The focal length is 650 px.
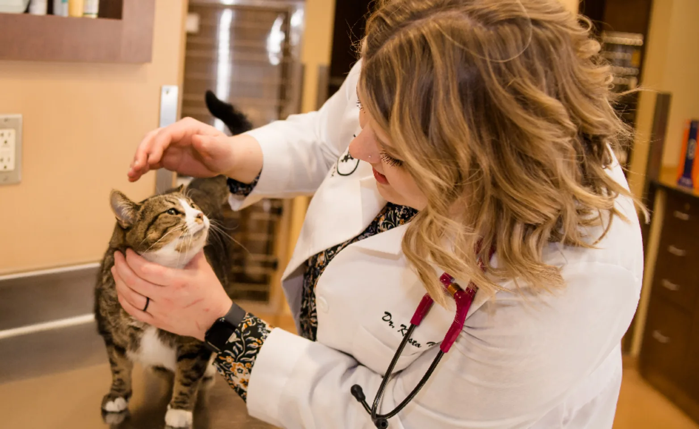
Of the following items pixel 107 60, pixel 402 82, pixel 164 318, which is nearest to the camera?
pixel 402 82

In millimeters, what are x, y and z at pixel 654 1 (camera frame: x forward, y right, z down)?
(3230, 1513, -1057)

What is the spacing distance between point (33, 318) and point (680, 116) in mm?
3110

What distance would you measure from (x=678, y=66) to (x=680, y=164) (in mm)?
510

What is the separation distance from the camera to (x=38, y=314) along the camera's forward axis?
4.09 ft

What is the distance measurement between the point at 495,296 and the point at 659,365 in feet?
8.99

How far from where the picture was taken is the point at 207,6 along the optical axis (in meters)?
3.04

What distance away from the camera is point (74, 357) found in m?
1.19

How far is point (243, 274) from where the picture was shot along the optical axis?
3393 millimetres

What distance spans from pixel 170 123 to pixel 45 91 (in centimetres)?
26

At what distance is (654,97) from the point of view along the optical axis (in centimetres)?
319

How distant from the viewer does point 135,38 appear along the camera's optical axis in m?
1.24

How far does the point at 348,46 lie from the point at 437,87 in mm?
3117

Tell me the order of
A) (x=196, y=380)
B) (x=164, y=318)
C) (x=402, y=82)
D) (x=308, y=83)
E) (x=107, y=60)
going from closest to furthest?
(x=402, y=82), (x=164, y=318), (x=196, y=380), (x=107, y=60), (x=308, y=83)

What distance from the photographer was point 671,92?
3.22 meters

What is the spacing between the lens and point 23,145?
121 cm

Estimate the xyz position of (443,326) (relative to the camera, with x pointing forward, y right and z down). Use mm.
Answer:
(786, 113, 135)

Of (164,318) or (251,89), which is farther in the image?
(251,89)

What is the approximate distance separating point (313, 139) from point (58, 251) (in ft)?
1.90

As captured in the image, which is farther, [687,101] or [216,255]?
[687,101]

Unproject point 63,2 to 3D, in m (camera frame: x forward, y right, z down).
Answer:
(1.20, -0.53, -0.39)

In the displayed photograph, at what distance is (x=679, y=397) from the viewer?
2.91m

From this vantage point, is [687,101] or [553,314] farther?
[687,101]
